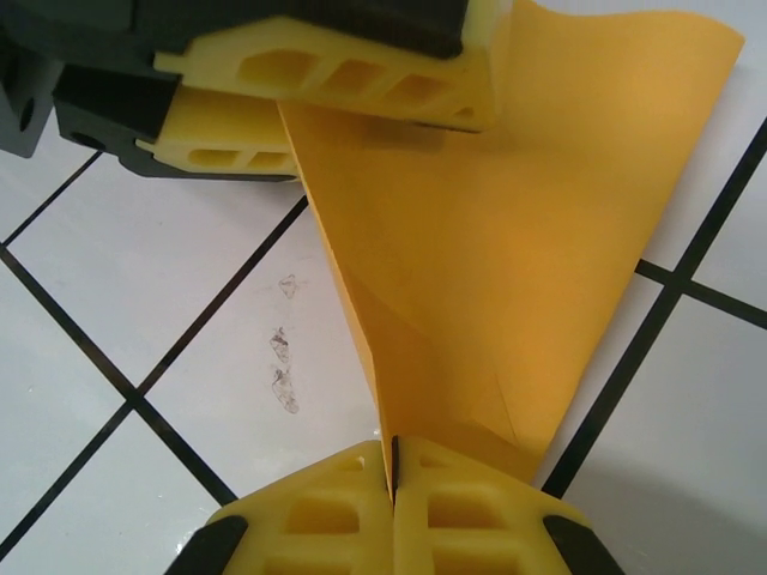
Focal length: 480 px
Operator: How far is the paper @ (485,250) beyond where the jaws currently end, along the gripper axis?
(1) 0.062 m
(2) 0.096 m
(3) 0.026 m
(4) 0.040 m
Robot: (4) 0.040 m
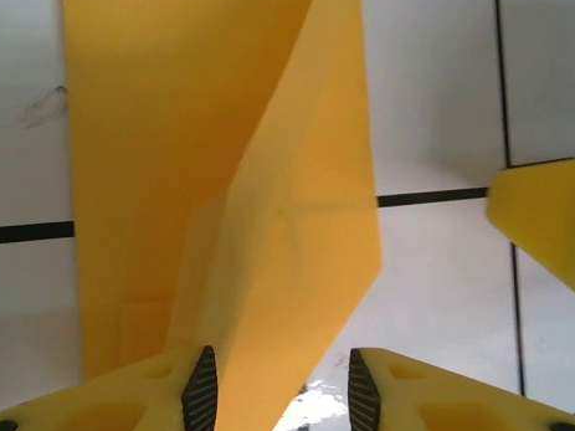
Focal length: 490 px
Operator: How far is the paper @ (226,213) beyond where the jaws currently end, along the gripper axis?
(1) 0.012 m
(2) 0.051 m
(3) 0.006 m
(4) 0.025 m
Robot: (2) 0.051 m
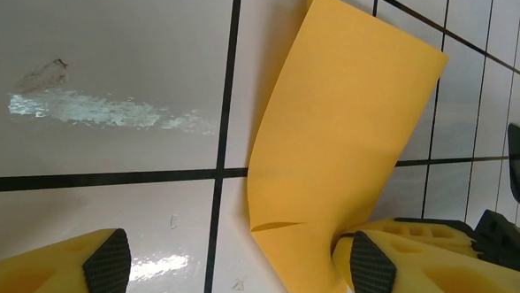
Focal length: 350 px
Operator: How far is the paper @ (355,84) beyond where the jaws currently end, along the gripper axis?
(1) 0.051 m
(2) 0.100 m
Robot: (2) 0.100 m
